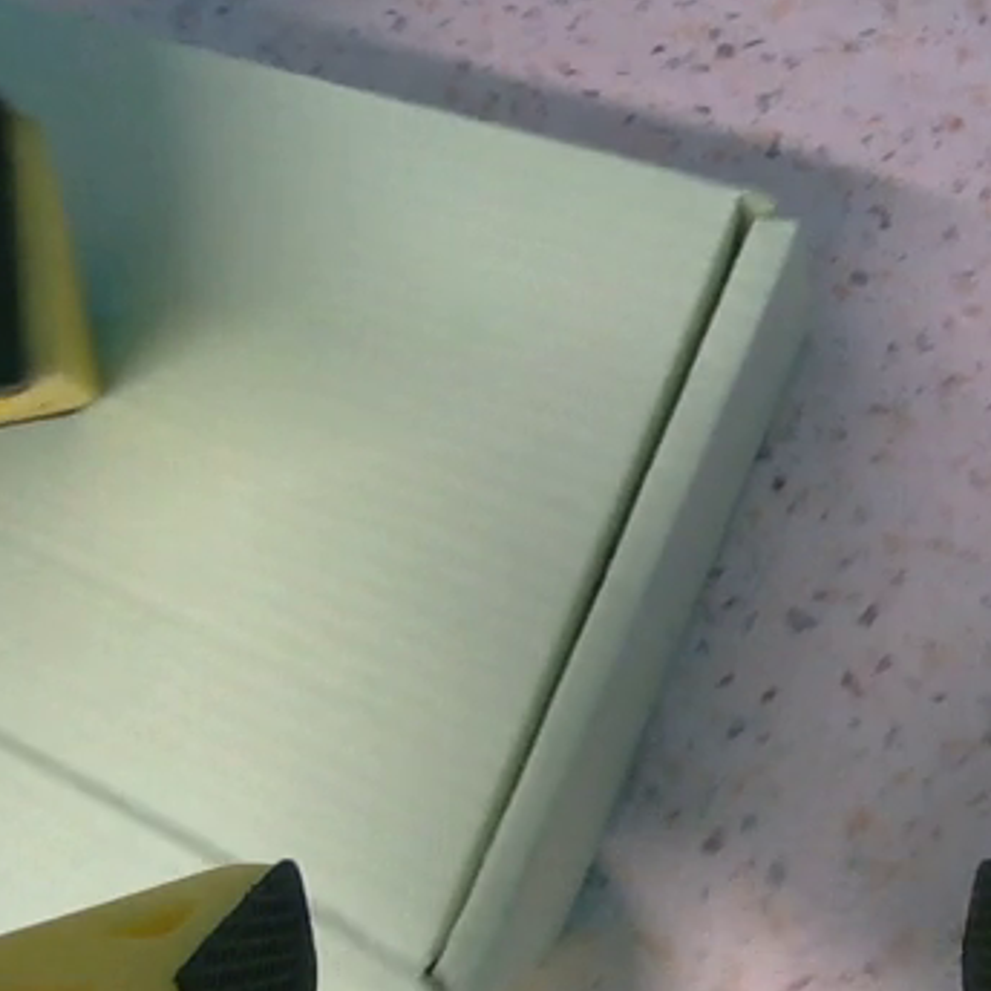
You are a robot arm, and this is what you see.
| forward gap from the jaw tips along the tool axis to the paper box seen at (329, 519) | 6.2 cm |
| the paper box seen at (329, 519) left-right offset from the fingertips | left by 3.9 cm |
| gripper-frame vertical shift to the paper box seen at (329, 519) | up by 0.5 cm |
